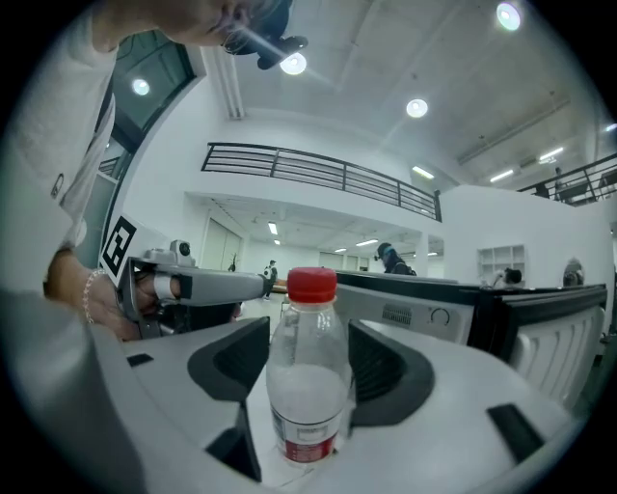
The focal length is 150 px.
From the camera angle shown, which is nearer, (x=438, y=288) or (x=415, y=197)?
(x=438, y=288)

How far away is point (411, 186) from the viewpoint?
351.5 centimetres

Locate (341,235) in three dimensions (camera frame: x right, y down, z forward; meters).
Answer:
(1.078, -0.368, 4.889)

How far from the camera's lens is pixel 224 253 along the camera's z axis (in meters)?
4.95

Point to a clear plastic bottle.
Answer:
(306, 386)

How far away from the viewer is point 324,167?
305.5cm

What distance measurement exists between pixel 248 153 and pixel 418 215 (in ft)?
14.48

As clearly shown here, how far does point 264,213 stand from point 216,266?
8.393 feet

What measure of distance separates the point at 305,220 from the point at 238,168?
208.7 cm

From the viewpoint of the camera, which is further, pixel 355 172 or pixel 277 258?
pixel 277 258

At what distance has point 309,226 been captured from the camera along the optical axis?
4311 mm

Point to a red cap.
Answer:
(312, 286)

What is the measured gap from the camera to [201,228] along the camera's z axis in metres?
3.12

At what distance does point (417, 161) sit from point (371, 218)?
11.426ft

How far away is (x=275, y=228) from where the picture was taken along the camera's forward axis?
4.19 metres

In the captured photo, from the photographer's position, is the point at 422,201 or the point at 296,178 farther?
the point at 422,201

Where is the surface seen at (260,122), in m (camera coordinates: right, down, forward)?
(-1.317, -3.304, 3.012)

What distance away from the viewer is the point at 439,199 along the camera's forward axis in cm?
356.1

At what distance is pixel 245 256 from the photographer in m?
6.21
